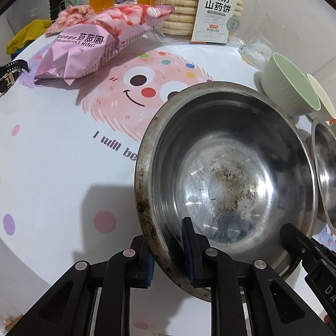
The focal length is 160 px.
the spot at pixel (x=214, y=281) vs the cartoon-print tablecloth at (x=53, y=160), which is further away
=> the cartoon-print tablecloth at (x=53, y=160)
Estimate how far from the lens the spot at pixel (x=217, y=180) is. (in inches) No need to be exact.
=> 6in
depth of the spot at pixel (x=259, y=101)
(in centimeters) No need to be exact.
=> 12cm
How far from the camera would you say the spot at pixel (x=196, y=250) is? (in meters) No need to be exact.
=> 0.08m
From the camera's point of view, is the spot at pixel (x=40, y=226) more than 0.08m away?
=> yes
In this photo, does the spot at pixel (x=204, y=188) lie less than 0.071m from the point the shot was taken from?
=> no
